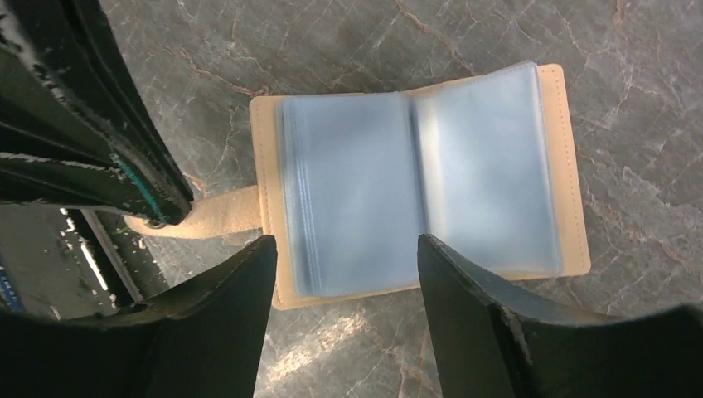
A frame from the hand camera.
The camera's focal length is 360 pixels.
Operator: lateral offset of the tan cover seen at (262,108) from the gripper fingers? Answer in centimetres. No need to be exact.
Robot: left 4
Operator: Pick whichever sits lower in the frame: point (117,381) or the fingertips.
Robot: point (117,381)
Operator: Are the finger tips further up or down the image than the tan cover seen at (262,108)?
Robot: down
